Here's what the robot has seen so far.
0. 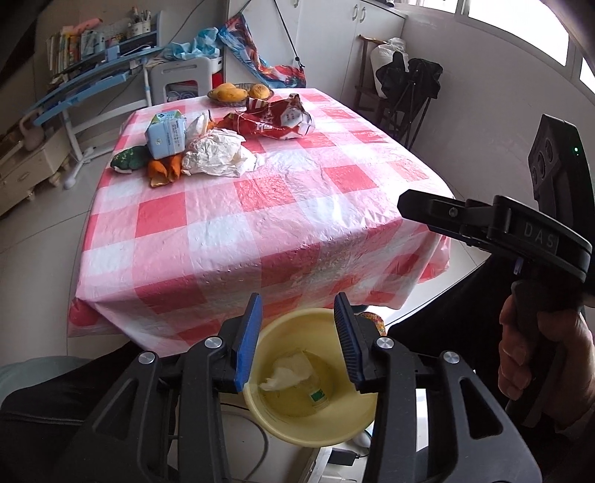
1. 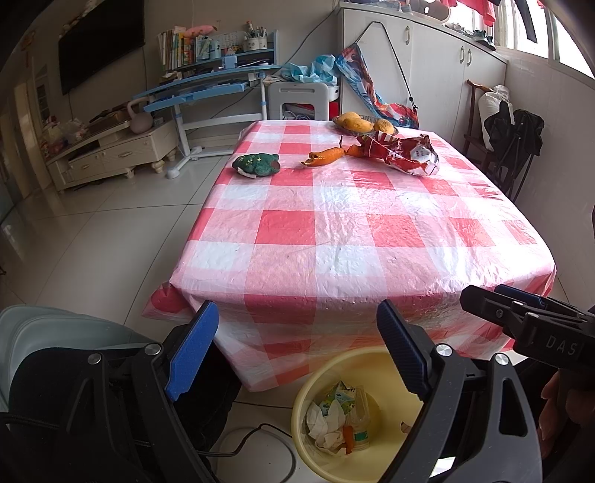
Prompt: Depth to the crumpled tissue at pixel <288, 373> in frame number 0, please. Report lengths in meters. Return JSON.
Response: {"estimate_m": 0.423}

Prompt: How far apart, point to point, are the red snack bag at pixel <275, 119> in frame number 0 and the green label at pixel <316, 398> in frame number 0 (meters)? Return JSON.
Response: {"estimate_m": 0.548}

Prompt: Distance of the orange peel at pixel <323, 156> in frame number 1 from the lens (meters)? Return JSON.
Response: {"estimate_m": 0.316}

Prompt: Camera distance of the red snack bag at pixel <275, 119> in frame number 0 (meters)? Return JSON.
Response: {"estimate_m": 0.316}

